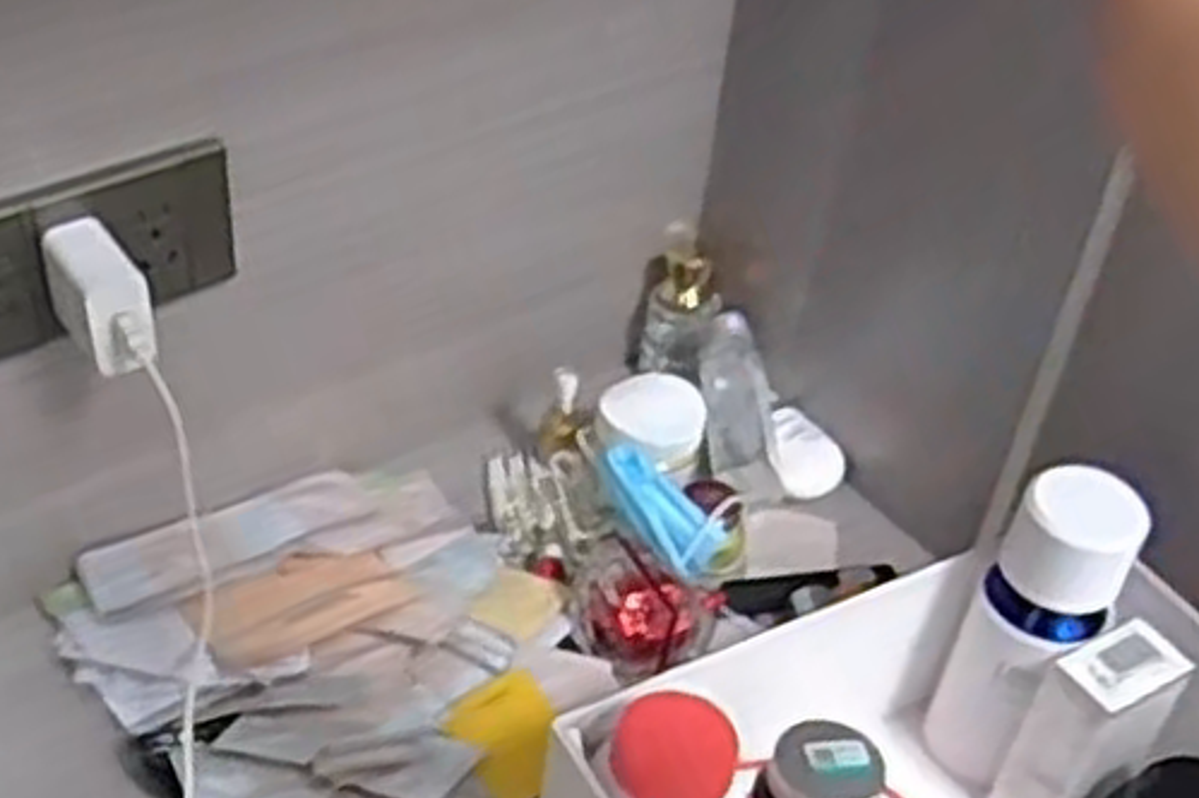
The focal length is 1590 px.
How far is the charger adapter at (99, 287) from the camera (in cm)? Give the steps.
Edges: (80, 217), (121, 375)
Real size ≈ 7.3 cm
Apparent size = √((121 − 80)² + (375 − 217)²) = 163 px
Distance from the camera = focal length × real size ÷ apparent size = 1590 × 7.3 ÷ 163 = 71.2 cm
